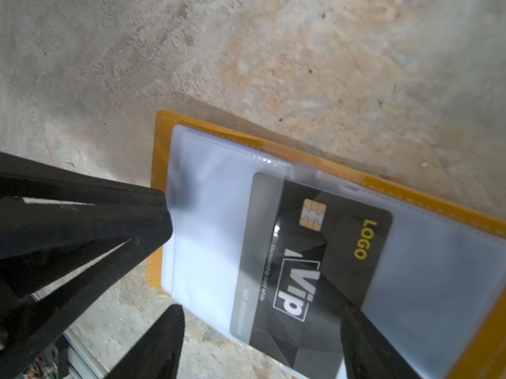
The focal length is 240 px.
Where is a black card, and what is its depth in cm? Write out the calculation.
Position in the image: (316, 235)
Edges: (240, 261), (363, 299)
Span in pixels = sqrt((363 - 240)^2 + (299 - 261)^2) = 129 px
Physical span ≈ 5.7 cm
Distance = focal length * physical span / span in pixels = 240 * 5.7 / 129 = 10.6 cm
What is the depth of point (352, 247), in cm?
9.6
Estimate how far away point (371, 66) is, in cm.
8.8
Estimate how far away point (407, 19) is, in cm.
8.0
